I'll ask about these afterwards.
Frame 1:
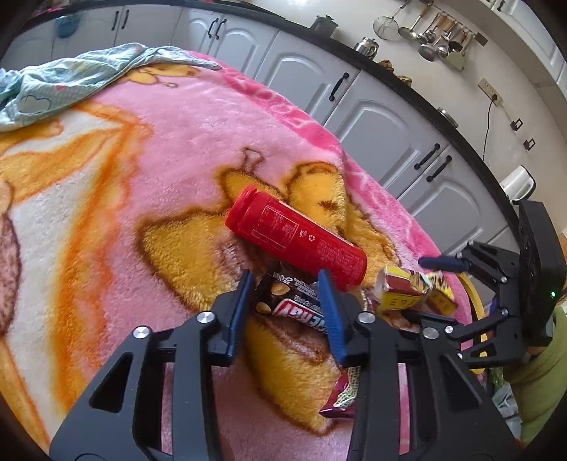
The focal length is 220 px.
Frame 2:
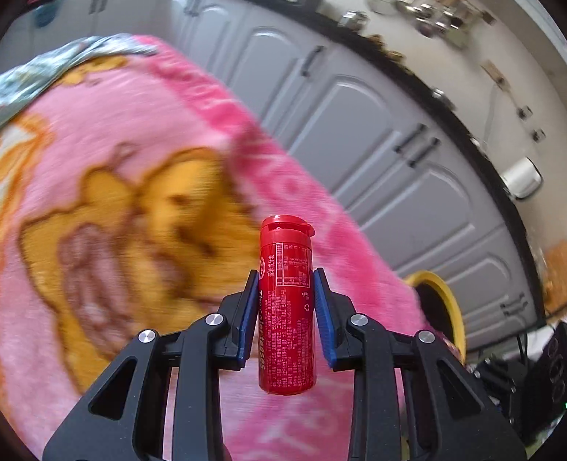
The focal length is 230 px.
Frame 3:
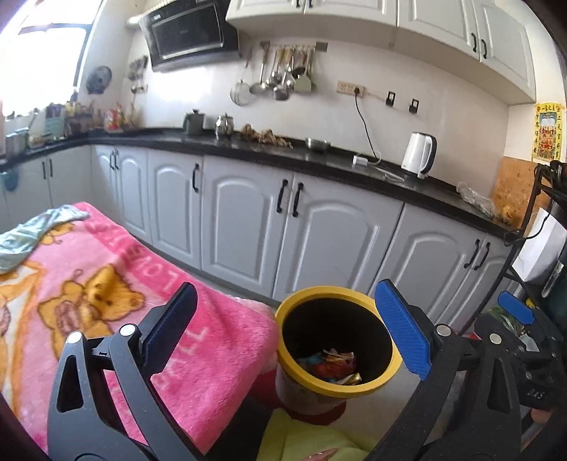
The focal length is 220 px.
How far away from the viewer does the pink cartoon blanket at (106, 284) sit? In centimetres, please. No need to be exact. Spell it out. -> twenty-eight centimetres
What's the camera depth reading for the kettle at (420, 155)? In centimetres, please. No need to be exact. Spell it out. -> eighty-six centimetres
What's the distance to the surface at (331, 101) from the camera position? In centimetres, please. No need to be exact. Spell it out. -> one hundred nine centimetres
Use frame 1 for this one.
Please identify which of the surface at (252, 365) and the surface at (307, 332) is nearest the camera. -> the surface at (252, 365)
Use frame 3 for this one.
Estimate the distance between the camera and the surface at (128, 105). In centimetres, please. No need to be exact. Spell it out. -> one hundred forty-five centimetres
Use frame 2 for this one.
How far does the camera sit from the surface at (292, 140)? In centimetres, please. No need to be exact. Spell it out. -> eighty centimetres
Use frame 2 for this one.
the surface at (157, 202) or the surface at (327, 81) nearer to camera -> the surface at (157, 202)
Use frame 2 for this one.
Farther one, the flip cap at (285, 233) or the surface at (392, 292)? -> the surface at (392, 292)
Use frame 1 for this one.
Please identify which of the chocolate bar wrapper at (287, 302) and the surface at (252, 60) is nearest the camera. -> the chocolate bar wrapper at (287, 302)
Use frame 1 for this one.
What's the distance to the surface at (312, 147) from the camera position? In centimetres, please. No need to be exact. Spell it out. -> twenty-five centimetres
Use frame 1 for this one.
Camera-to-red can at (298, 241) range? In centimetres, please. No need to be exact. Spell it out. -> twelve centimetres
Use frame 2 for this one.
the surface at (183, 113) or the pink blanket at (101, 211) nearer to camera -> the pink blanket at (101, 211)
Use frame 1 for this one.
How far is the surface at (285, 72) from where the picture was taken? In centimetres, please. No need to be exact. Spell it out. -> seventy-three centimetres
